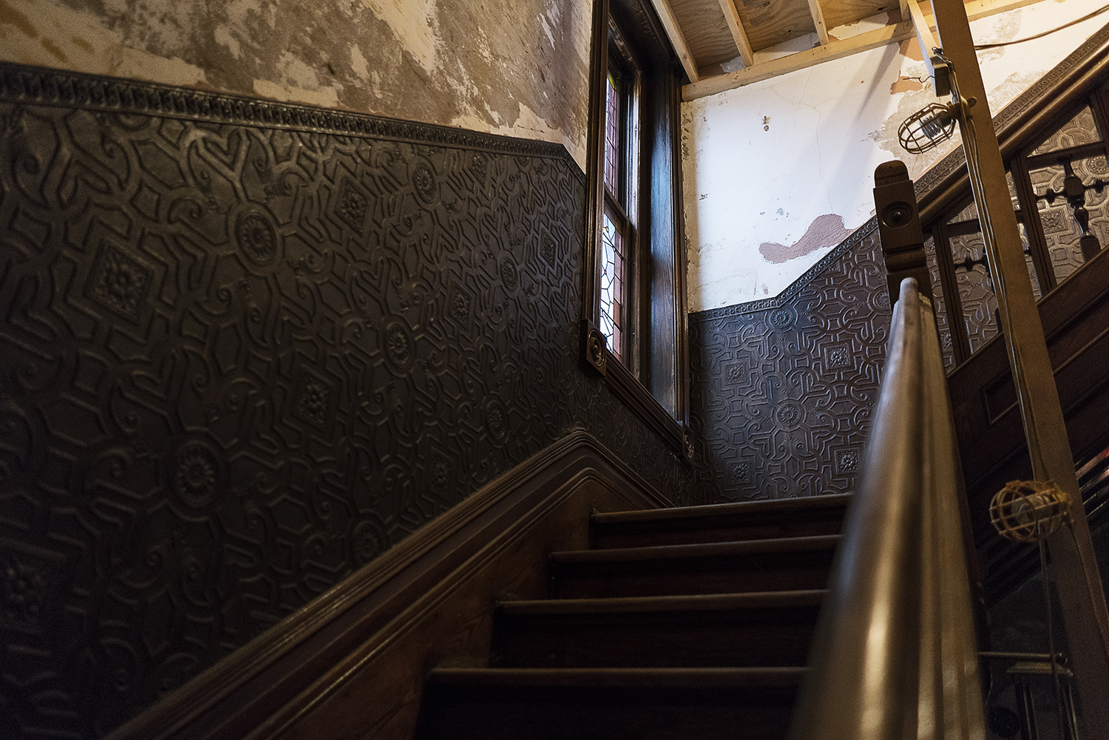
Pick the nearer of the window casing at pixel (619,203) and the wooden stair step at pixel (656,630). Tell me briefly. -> That would be the wooden stair step.
